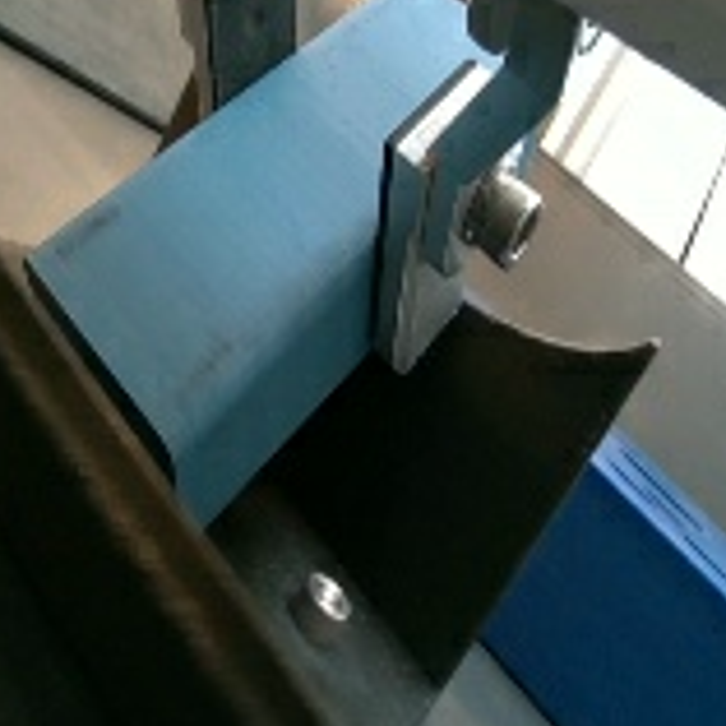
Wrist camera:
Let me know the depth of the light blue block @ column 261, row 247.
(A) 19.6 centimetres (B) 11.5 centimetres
(B)

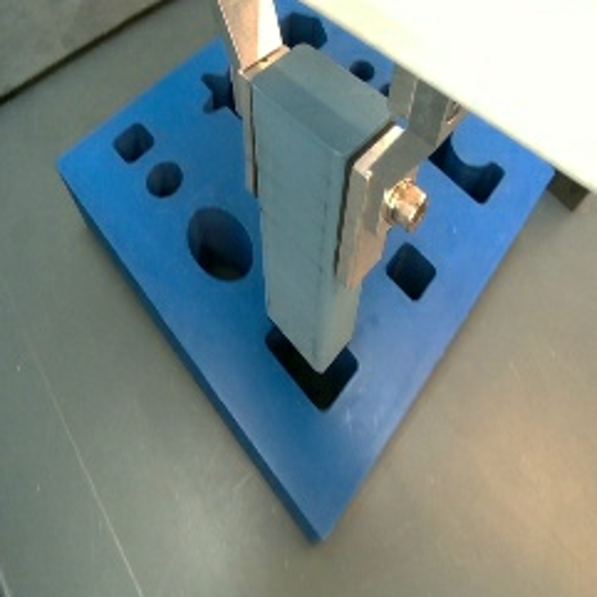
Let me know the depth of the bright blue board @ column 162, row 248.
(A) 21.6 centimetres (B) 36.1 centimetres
(A)

